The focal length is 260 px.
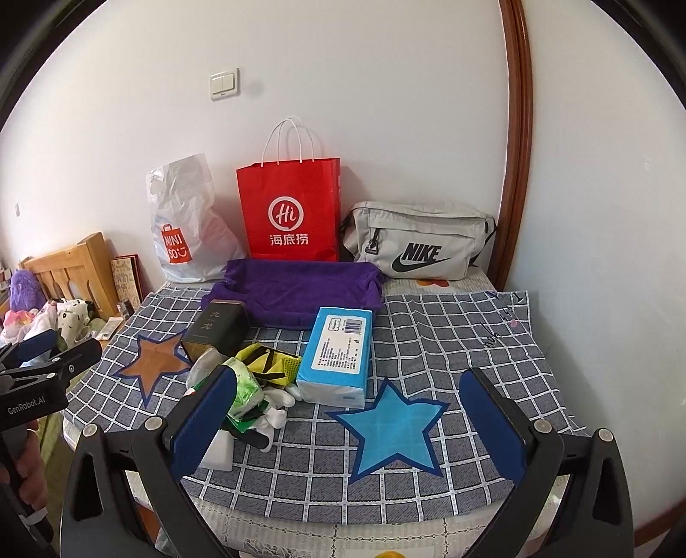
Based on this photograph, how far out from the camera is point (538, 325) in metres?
0.562

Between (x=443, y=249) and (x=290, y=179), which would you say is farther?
(x=443, y=249)

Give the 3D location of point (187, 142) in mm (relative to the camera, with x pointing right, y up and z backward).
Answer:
(-470, 436, -574)

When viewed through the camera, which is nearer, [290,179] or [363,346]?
[363,346]

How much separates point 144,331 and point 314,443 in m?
0.447

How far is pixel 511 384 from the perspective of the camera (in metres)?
0.354

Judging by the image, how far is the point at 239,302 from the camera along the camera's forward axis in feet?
1.491

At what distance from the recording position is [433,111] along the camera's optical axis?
21.53 inches

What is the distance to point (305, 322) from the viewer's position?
0.469 metres

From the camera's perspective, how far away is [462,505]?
8.38 inches

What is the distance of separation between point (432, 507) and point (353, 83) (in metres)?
0.832

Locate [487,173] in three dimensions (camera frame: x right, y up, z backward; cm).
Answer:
(39.5, 33.8, -62.5)

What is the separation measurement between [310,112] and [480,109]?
46.0 cm

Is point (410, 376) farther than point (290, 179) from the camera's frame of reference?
No

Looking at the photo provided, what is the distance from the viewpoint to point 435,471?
10.08 inches

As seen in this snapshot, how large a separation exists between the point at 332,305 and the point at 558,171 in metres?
0.627

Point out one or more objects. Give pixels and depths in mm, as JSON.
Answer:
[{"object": "yellow-black pouch", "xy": [269, 365], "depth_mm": 373}, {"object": "purple folded cloth", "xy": [299, 287], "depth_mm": 597}, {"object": "dark tin", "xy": [216, 328], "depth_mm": 390}, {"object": "blue star", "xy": [390, 429], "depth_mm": 311}, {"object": "blue tissue pack", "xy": [338, 356], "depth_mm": 354}]

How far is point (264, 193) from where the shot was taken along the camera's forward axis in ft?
1.827
